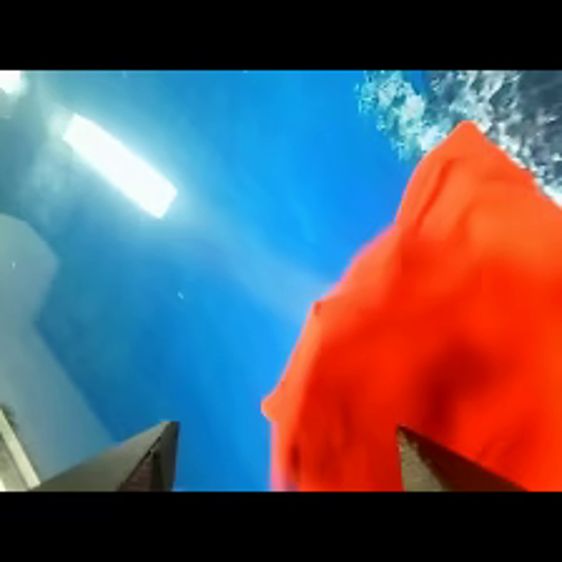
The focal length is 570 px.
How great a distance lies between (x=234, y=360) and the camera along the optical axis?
1.177ft

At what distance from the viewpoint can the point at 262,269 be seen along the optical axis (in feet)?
1.168

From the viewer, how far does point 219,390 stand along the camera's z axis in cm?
36.3

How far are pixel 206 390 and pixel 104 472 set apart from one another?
0.249 meters

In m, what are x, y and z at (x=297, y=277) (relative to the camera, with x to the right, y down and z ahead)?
(0.031, -0.021, 0.336)

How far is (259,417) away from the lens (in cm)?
33.7

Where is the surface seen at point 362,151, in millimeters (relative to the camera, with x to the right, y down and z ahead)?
(66, -90, 321)

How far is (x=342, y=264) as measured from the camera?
31.6cm

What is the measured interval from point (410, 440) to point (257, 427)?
0.194 m

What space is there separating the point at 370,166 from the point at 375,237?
4.1 centimetres

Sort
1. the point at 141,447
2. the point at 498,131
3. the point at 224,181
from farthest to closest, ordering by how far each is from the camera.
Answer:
the point at 224,181, the point at 498,131, the point at 141,447

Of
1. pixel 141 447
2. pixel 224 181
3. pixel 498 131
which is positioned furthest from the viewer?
pixel 224 181

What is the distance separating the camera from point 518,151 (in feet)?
0.863

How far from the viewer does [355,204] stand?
318mm

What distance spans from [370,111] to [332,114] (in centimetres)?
2.6

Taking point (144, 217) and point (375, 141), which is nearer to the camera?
point (375, 141)

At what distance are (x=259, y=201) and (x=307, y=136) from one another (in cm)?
4.9

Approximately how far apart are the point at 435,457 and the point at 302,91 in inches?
11.12

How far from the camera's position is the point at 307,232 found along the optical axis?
33.7 centimetres

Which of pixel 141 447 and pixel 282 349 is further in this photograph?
pixel 282 349

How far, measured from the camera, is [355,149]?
32.5 centimetres

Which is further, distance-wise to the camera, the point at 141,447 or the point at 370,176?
the point at 370,176

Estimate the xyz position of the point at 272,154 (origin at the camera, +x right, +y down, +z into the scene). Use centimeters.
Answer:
(1.7, -10.1, 36.7)
